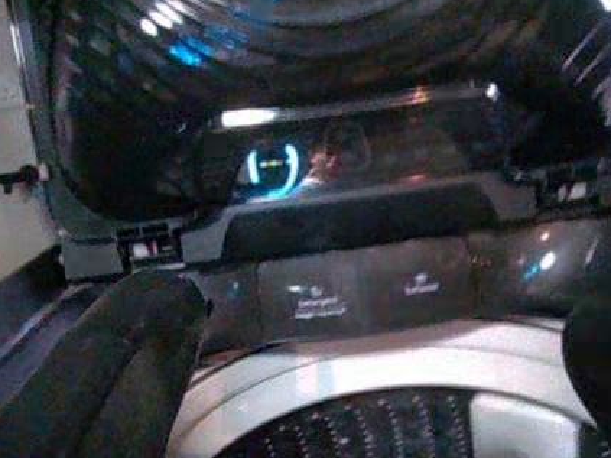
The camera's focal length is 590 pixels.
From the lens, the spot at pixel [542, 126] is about 15.4 in away.
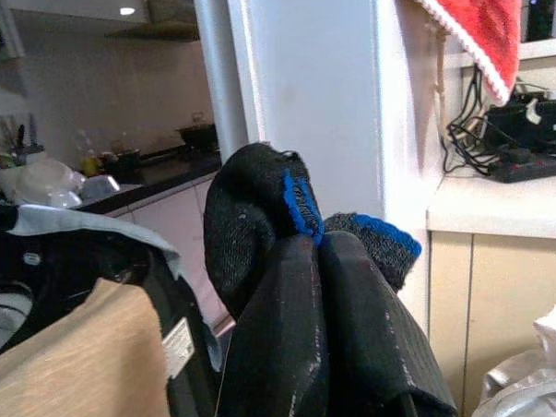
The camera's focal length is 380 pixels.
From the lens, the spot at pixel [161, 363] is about 13.8 in away.
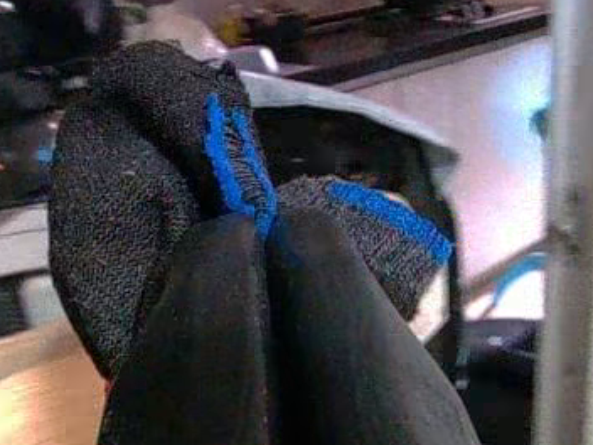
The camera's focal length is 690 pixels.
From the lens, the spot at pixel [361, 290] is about 2.9 in away.
